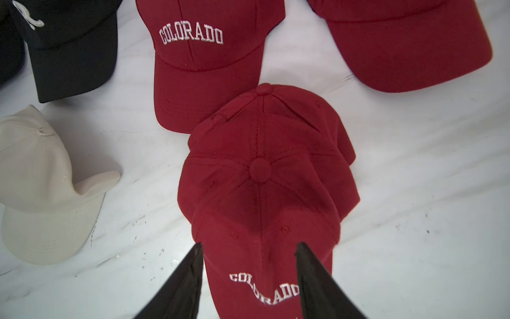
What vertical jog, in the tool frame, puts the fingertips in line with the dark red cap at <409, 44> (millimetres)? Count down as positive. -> -100
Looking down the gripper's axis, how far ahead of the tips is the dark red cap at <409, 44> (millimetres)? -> 168
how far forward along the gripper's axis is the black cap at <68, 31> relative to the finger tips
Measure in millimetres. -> 246
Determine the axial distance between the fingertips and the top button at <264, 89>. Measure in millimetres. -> 114
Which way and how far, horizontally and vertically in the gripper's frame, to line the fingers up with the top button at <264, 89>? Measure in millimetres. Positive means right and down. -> [13, -63]
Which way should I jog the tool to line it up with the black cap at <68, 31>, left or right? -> left
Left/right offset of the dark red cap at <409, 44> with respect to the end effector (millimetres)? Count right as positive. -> 179
